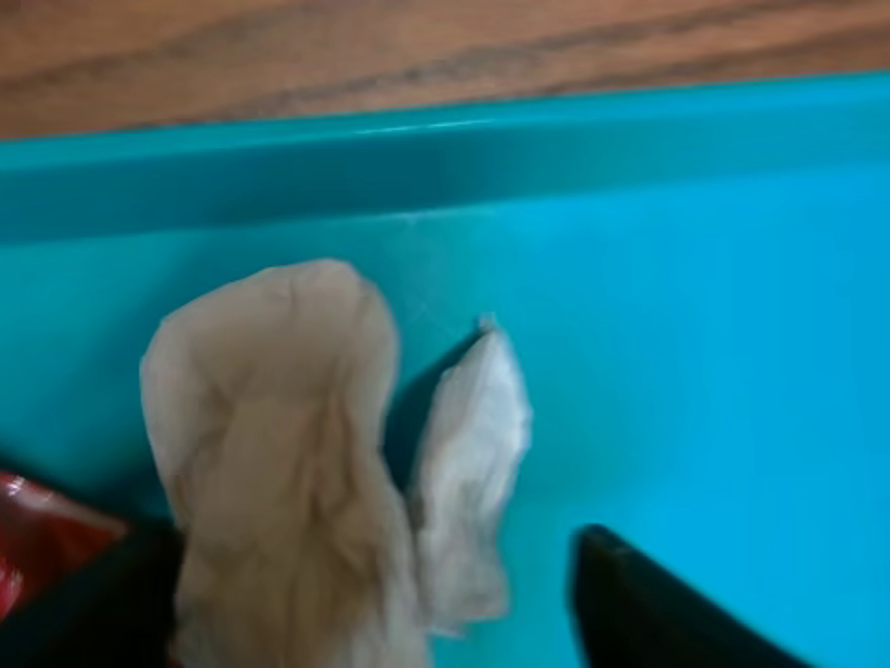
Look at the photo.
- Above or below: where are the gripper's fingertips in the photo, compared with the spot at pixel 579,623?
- above
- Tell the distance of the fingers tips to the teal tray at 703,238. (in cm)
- 10 centimeters
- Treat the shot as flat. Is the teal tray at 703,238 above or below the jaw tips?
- above
